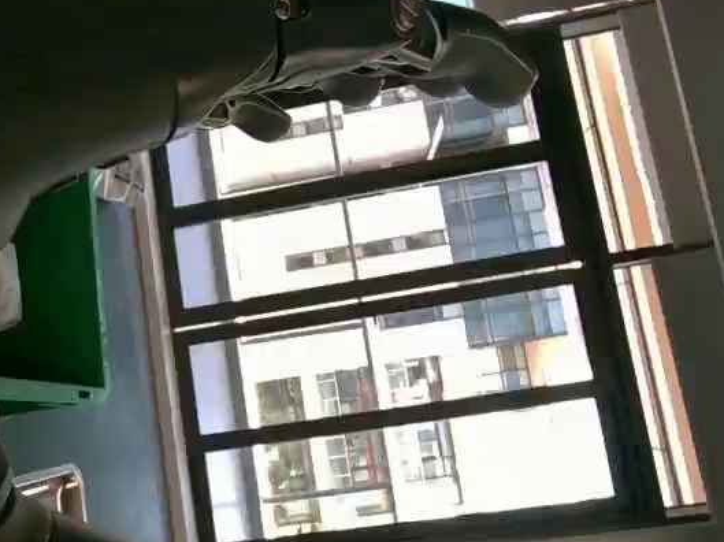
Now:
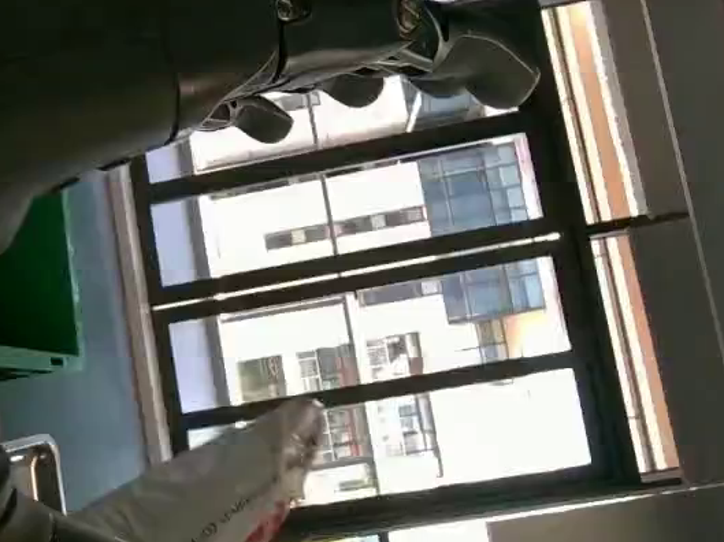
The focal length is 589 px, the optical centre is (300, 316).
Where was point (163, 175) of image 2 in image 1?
[187, 199]
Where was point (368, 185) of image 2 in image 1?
[390, 208]
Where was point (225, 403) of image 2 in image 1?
[243, 426]
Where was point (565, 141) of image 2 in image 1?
[588, 168]
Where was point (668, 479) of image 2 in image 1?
[695, 515]
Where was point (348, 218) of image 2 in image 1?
[369, 240]
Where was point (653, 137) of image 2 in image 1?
[677, 166]
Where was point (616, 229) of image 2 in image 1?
[640, 258]
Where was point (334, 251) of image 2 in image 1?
[355, 274]
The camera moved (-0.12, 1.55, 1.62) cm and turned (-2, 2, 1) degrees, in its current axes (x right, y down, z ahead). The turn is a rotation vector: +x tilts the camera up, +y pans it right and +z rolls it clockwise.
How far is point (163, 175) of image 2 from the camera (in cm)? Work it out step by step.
In image 1: (187, 199)
Lens distortion: small
Corrected for the turn = (187, 199) rotated by (2, -2, -1) degrees = (162, 179)
Shift in y = 179 - 175 = 4 px, too small to triangulate
Estimated depth ~ 321.9 cm
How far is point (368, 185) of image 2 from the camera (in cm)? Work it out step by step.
In image 1: (390, 208)
Lens distortion: small
Corrected for the turn = (390, 208) rotated by (2, -2, -1) degrees = (368, 186)
Shift in y = 186 - 185 = 1 px, too small to triangulate
Estimated depth ~ 306.5 cm
